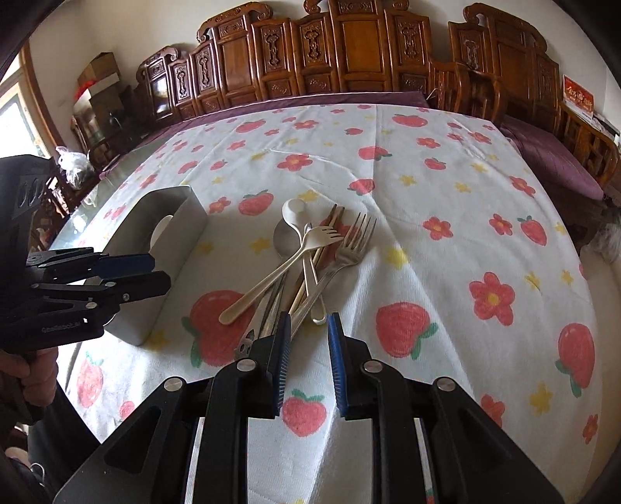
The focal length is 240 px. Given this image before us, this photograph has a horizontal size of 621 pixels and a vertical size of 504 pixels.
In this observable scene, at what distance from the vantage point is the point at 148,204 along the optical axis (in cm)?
30.4

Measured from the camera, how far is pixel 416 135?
0.370 m

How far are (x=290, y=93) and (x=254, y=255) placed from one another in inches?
47.46

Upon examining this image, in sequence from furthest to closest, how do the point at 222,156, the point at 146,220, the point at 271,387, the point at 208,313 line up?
the point at 222,156, the point at 146,220, the point at 208,313, the point at 271,387

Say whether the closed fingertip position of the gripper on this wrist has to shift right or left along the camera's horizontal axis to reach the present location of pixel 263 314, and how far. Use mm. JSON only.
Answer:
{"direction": "left", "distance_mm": 42}

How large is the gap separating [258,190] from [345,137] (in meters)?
0.197

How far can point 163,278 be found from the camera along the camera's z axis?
6.01 inches

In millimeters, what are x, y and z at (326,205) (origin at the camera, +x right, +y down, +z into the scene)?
(21, -68, 284)

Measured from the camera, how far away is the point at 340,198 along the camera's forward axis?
288mm

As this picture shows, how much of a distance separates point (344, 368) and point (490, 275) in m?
0.203

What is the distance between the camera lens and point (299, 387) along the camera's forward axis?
0.167m

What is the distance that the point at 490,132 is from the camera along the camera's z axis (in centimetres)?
37.2

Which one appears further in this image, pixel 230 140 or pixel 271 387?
pixel 230 140

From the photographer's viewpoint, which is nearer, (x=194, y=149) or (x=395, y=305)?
(x=395, y=305)

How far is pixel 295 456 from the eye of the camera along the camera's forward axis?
132 mm

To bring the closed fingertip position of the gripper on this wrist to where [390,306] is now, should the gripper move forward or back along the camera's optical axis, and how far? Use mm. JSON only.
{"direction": "forward", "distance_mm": 65}

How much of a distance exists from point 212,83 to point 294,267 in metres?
1.518

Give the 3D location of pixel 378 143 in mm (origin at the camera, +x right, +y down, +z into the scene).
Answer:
(119, -204, 363)

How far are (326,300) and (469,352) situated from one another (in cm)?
13.4

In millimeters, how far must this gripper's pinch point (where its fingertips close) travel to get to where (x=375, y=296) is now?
93

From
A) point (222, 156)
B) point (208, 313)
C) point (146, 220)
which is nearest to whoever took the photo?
point (208, 313)

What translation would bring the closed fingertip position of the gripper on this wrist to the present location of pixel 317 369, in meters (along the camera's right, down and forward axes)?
(0.005, 0.047, 0.044)

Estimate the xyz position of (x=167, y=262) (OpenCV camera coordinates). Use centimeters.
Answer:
(-16.1, 0.1, 23.7)

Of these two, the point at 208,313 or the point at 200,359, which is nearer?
the point at 200,359

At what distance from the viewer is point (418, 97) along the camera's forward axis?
795 mm

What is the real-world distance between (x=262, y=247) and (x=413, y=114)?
0.476 m

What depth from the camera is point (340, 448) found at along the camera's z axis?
132 mm
